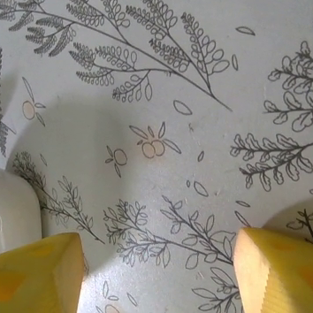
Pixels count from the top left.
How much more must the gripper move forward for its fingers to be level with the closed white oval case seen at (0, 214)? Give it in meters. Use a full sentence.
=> The gripper's remaining advance to be level with the closed white oval case seen at (0, 214) is 0.036 meters.
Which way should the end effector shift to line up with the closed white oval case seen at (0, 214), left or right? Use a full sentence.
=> Relative to the gripper, the closed white oval case seen at (0, 214) is on the left.
